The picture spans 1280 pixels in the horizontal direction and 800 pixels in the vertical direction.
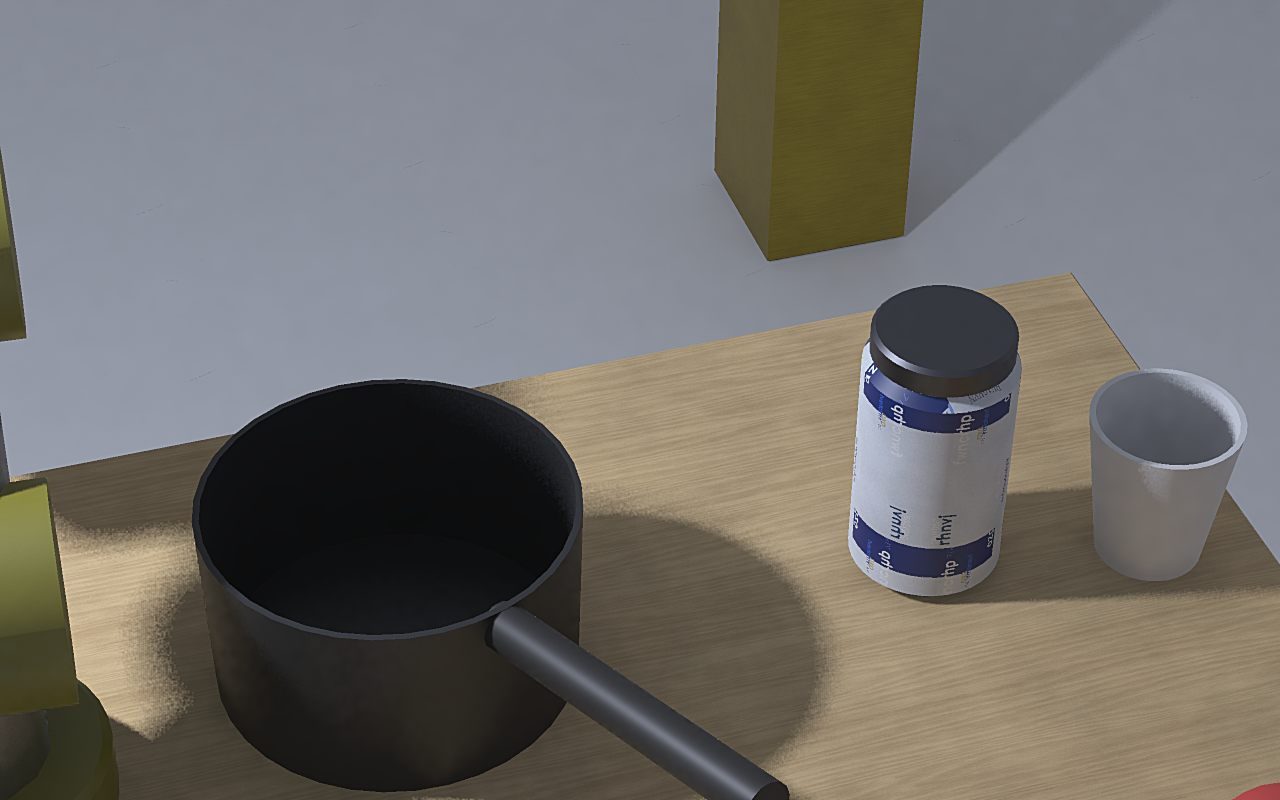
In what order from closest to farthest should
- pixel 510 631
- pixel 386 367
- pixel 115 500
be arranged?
pixel 510 631, pixel 115 500, pixel 386 367

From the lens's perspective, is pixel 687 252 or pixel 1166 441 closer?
pixel 1166 441

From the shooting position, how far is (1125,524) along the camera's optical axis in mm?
1331

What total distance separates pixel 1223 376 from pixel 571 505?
4.822 ft

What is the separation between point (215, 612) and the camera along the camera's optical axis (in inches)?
48.46

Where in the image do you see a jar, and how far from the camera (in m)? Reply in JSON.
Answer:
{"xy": [934, 440], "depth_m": 1.274}

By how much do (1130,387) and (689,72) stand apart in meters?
1.702

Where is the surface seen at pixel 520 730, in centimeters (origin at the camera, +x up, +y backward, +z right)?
(-14.5, -125.5, -5.2)

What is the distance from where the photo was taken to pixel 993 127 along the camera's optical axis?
2.934m

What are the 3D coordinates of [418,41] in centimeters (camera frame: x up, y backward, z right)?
(38.1, -304.7, -23.6)

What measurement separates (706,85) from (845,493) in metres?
1.633

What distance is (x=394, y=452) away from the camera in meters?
1.336

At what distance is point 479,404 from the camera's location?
1307mm

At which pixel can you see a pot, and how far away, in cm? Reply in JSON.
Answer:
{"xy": [406, 556], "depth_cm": 135.5}

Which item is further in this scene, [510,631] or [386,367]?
[386,367]

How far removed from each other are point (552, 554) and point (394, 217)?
1518 mm

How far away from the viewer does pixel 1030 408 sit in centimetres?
144.9

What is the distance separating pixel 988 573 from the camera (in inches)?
52.94

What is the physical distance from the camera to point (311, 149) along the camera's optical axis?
289.2 cm
